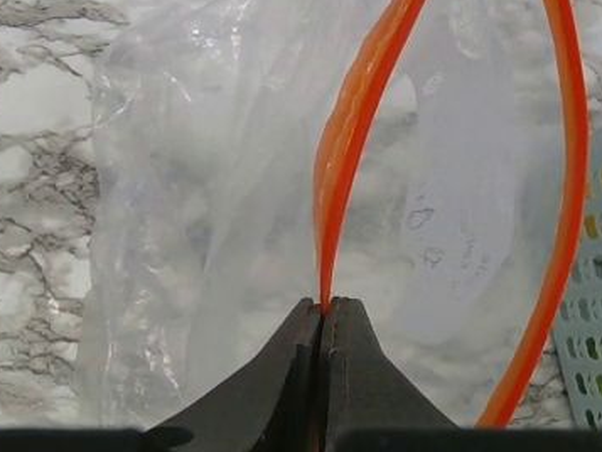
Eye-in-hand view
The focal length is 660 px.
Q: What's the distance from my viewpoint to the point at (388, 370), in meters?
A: Maybe 0.098m.
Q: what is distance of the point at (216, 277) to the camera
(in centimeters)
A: About 37.0cm from the camera.
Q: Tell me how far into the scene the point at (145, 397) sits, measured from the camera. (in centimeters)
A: Roughly 35.0cm.
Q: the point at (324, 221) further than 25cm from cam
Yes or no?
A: no
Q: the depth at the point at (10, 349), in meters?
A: 0.341m, roughly.
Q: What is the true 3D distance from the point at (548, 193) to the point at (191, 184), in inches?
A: Somewhere around 9.0in.
